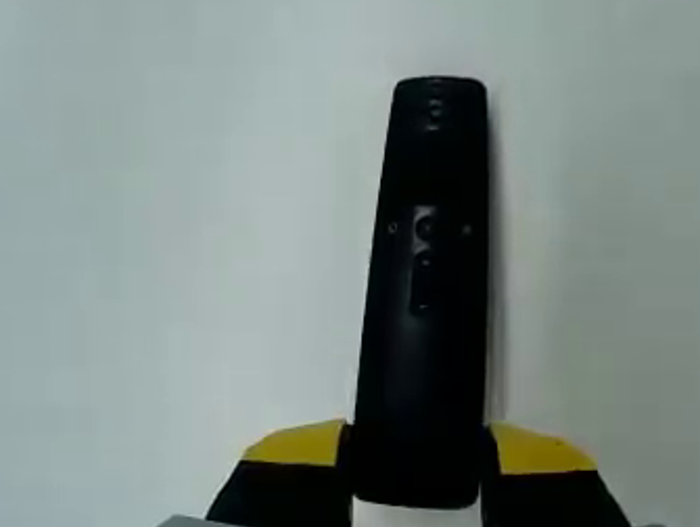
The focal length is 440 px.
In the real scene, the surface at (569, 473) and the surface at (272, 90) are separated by eighteen centimetres, point to point.
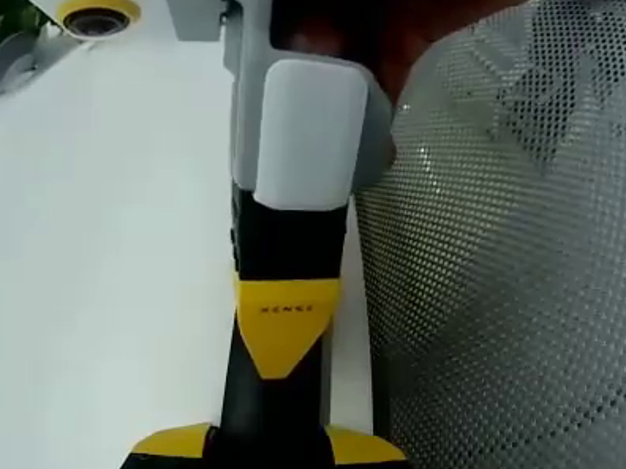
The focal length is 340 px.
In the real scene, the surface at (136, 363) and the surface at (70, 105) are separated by thirty centimetres, point to point.
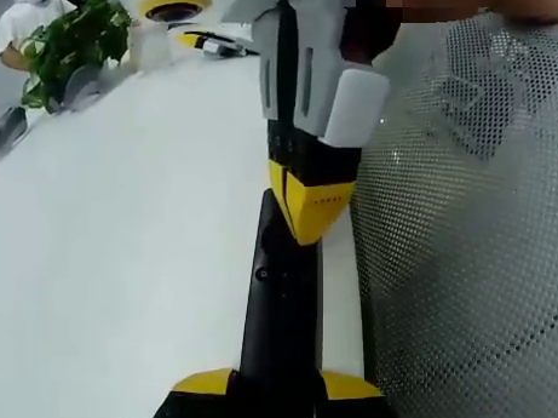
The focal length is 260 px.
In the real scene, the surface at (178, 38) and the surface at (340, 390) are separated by sixty centimetres, point to point.
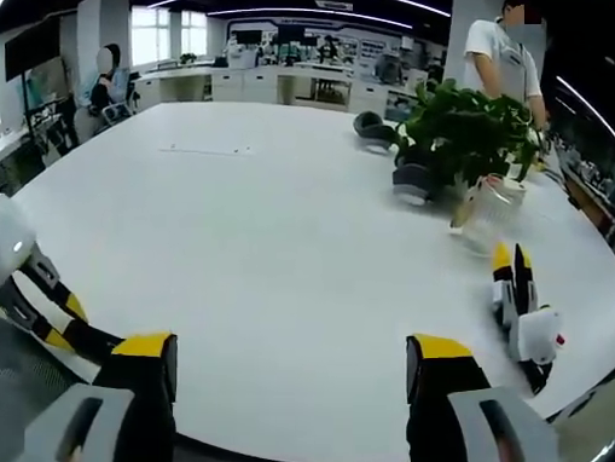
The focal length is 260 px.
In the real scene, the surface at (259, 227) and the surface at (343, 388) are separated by twenty-seven centimetres, point to point.
